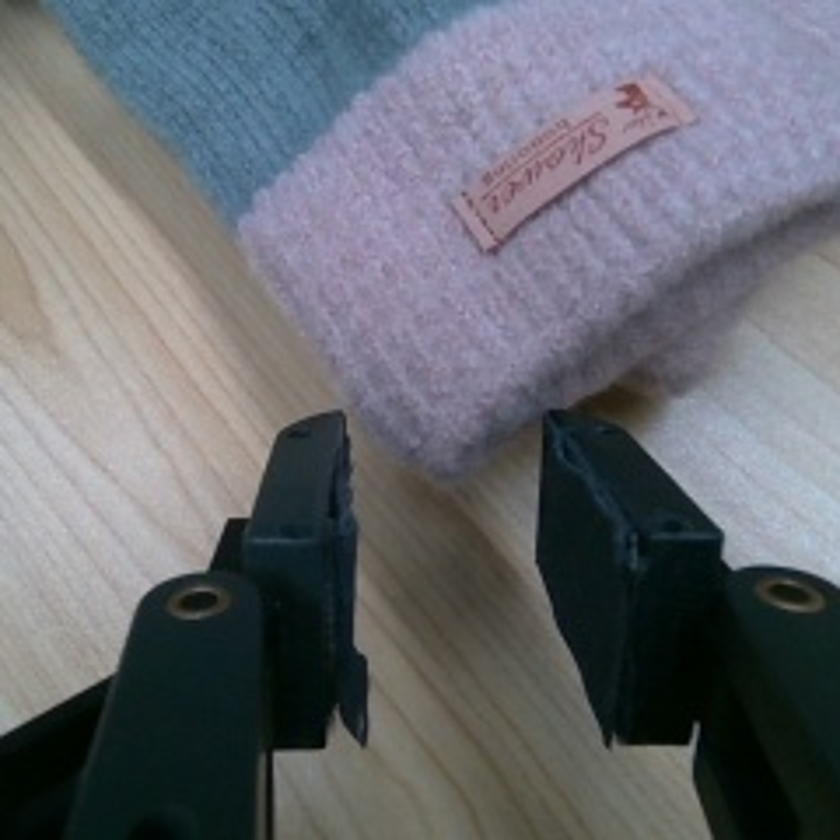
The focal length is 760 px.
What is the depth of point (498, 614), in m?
0.118
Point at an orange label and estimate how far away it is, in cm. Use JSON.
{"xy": [579, 159], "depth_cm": 10.2}
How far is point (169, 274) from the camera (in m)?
0.138
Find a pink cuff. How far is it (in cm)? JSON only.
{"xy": [617, 225], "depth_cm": 9.9}
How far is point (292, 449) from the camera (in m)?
0.087
